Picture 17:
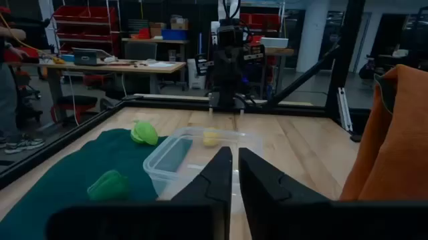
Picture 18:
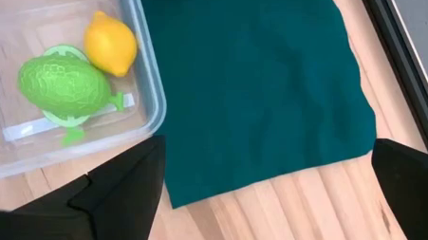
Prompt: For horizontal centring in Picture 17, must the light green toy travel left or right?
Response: Right.

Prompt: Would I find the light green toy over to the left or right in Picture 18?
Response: Left.

